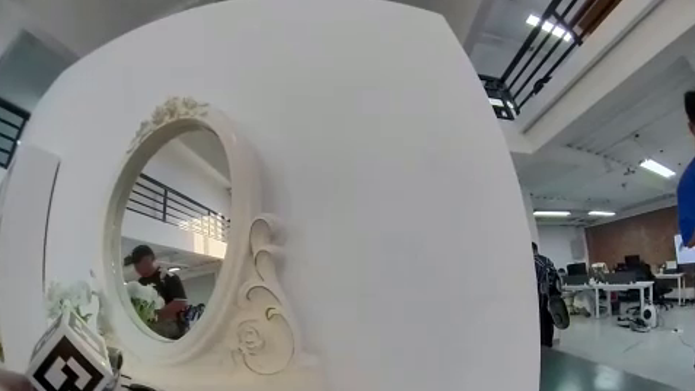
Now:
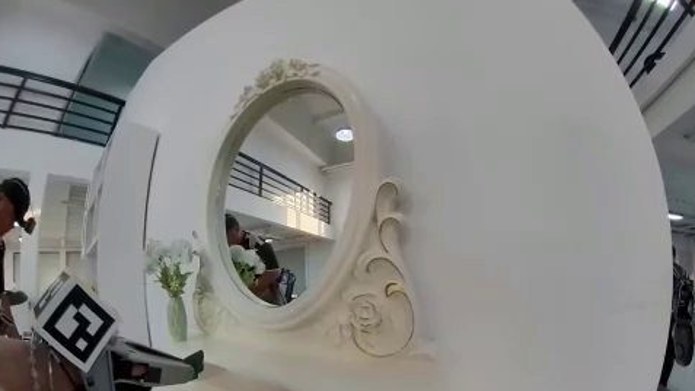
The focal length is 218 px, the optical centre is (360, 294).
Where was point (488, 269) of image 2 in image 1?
[355, 285]
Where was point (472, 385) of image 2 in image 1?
[359, 388]
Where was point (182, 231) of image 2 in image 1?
[81, 271]
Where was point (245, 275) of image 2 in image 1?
[144, 311]
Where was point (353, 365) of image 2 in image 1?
[248, 386]
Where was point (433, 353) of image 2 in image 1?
[315, 365]
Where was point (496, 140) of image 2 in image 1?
[358, 173]
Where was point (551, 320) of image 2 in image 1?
[417, 320]
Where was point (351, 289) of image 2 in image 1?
[237, 317]
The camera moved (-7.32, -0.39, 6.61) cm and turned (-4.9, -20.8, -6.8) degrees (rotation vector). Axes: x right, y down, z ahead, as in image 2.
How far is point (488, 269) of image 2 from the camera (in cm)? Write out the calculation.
In image 1: (355, 285)
Lens distortion: too large to triangulate
Estimated depth ≈ 35.4 cm
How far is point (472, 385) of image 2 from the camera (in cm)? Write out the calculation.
In image 1: (359, 388)
Lens distortion: too large to triangulate
Estimated depth ≈ 37.2 cm
